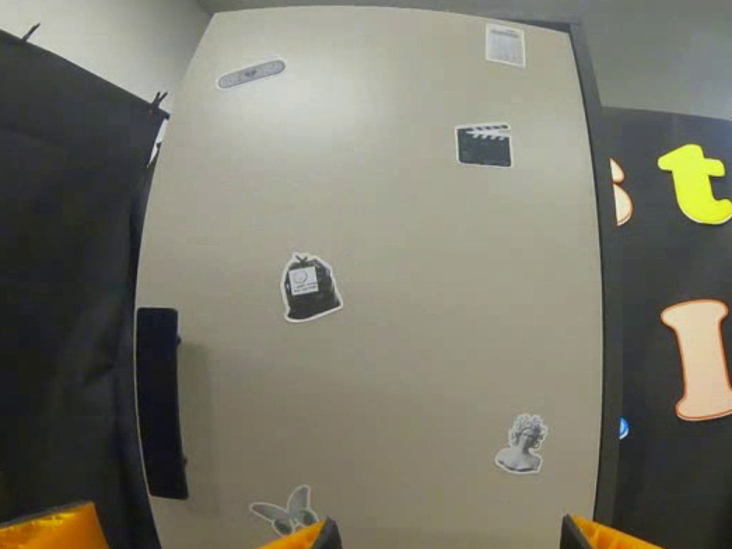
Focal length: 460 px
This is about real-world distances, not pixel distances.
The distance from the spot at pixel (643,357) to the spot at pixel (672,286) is 21.5 cm.
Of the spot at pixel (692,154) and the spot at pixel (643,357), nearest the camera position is the spot at pixel (643,357).
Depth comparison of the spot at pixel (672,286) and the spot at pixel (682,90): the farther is the spot at pixel (682,90).
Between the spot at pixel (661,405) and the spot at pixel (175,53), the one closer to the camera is the spot at pixel (661,405).
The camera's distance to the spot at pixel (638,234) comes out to 93.5 cm.
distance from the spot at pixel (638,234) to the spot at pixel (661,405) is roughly 47.2 cm
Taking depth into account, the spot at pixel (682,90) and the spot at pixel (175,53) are 146.7 cm apart.
